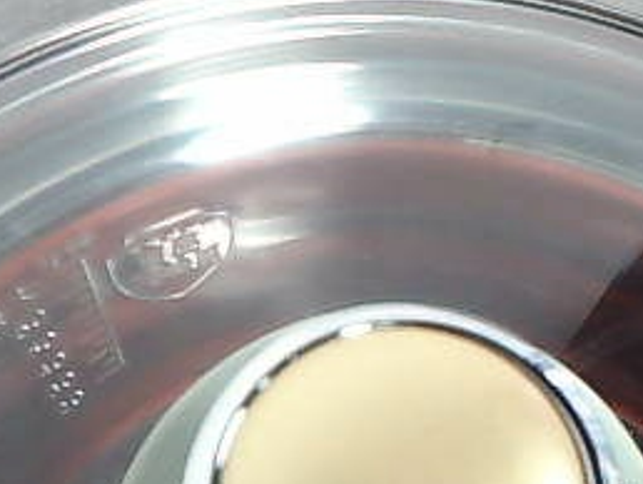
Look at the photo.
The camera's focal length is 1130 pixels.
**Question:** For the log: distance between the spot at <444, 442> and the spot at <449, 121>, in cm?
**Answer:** 9.0

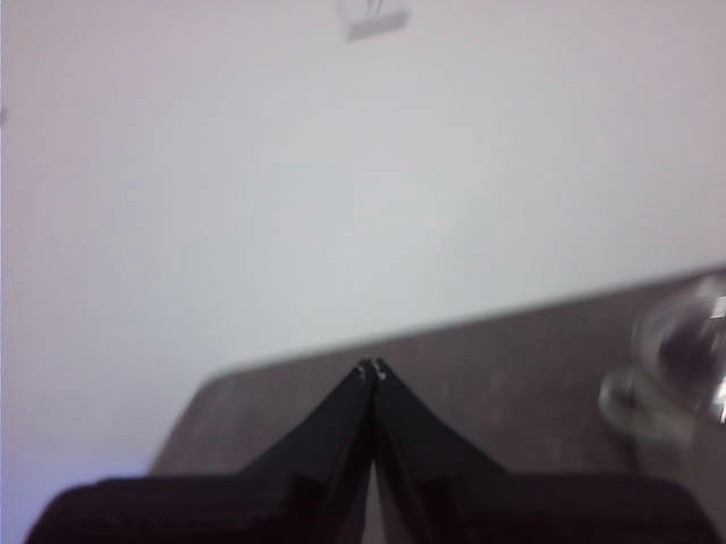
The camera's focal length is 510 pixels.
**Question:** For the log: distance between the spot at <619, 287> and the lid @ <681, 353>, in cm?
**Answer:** 41.2

